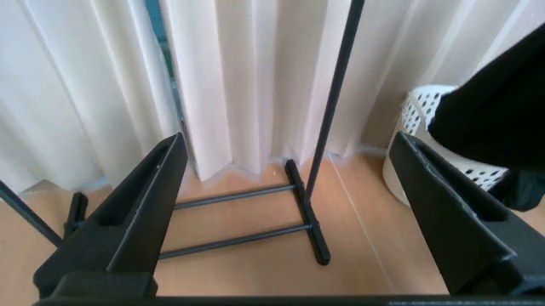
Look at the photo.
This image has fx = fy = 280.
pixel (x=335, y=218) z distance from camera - 97 centimetres
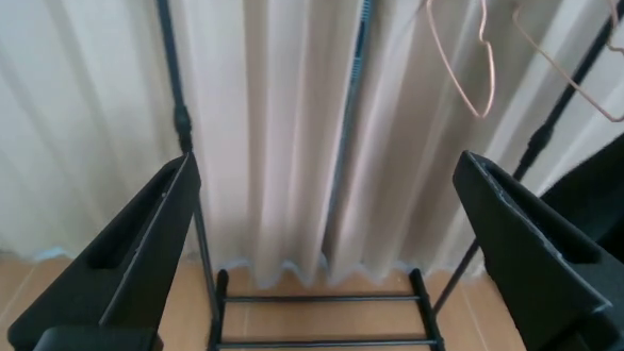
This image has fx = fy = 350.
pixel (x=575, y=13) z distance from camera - 74 centimetres
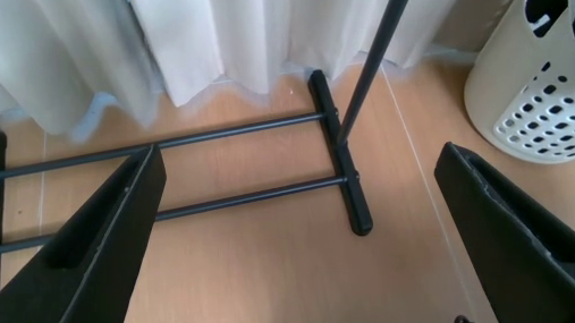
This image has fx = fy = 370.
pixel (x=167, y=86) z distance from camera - 76 centimetres
